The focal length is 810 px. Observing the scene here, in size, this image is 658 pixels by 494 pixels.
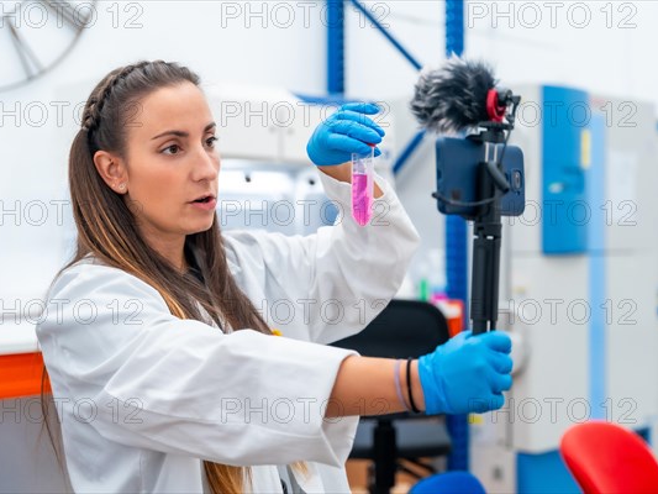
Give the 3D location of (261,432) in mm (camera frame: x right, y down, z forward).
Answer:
(-79, 218, 953)

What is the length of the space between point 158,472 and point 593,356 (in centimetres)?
232

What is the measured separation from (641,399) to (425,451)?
4.02 ft

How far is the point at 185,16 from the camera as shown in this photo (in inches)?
121

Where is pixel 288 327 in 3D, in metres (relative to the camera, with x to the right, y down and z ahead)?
(-0.07, 0.15, 1.46)

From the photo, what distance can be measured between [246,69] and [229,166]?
72 centimetres

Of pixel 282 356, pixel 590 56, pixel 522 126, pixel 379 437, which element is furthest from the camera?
pixel 590 56

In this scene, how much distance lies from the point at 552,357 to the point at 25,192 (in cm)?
189

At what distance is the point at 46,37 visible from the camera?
8.68 ft

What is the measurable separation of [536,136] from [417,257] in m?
0.71

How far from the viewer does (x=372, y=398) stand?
0.93 m

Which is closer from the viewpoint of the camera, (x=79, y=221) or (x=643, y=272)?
(x=79, y=221)

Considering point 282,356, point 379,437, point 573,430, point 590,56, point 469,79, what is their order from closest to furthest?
1. point 282,356
2. point 469,79
3. point 573,430
4. point 379,437
5. point 590,56

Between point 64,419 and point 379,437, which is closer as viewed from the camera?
point 64,419

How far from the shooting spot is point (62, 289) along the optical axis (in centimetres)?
114

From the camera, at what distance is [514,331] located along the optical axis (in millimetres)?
2888

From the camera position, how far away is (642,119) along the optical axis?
3.28 metres

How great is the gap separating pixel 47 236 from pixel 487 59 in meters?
1.91

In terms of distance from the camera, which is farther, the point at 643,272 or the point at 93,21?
the point at 643,272

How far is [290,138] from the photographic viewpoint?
2766 millimetres

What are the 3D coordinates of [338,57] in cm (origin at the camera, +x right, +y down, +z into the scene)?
(4, -83, 355)

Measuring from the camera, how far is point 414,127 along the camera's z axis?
3263 mm

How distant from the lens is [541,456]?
2.96 metres
